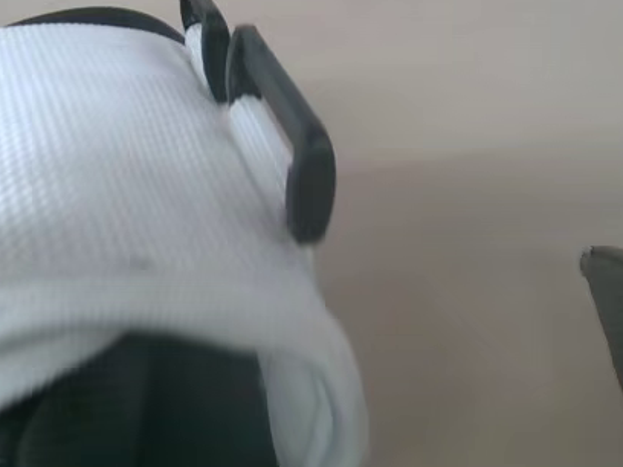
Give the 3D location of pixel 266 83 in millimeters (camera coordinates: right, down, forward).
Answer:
(-7, -24, 98)

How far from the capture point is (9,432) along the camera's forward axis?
6.2cm

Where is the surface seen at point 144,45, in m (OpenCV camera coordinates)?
(-0.030, -0.035, 0.111)

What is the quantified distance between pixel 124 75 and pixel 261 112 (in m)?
0.025

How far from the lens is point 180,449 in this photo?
6.5cm

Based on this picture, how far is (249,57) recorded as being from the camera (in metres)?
0.104

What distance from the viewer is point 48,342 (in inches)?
2.65

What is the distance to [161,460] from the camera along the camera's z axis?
0.064m

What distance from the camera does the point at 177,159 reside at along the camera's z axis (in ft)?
0.288

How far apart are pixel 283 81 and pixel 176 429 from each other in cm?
5.7

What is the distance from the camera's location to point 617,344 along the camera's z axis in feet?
0.285

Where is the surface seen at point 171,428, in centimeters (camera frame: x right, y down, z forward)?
(-1.5, 2.1, 6.6)

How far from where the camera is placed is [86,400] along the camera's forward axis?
66 millimetres

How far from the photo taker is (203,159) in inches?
3.51
